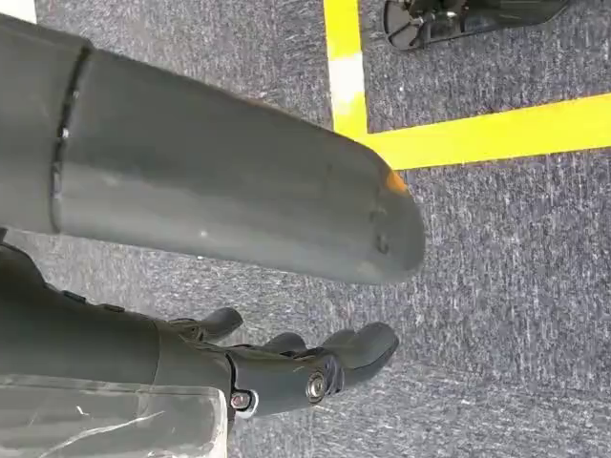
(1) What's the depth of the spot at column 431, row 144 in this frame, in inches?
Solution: The depth is 23 in.
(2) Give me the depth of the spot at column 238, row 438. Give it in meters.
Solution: Roughly 0.88 m.
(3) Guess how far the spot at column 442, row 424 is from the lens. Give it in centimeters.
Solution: About 62 cm from the camera.
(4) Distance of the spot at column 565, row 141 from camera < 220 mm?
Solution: no
